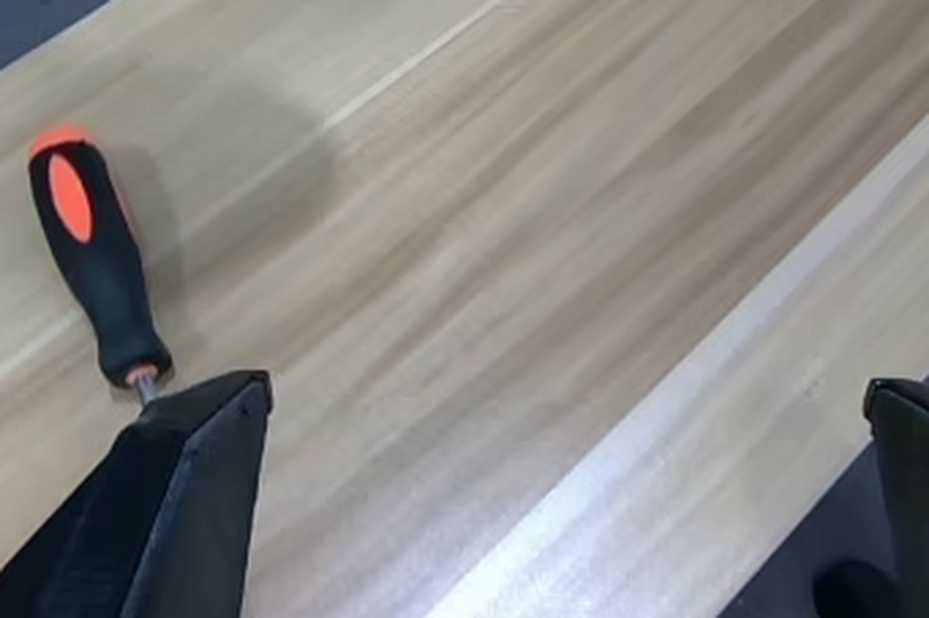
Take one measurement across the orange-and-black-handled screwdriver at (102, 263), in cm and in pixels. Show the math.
Real size ≈ 2.2 cm
Edge pixels: (63, 278), (137, 250)
Apparent size = √((137 − 63)² + (278 − 250)²) = 79 px
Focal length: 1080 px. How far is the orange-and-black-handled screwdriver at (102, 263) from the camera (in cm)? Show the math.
Depth = focal length × real size ÷ apparent size = 1080 × 2.2 ÷ 79 = 30.1 cm
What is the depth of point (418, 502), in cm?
28.7
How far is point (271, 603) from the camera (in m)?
0.275
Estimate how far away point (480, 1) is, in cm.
37.5
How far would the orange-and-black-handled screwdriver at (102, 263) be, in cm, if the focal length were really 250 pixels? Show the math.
Depth = focal length × real size ÷ apparent size = 250 × 2.2 ÷ 79 = 7.0 cm
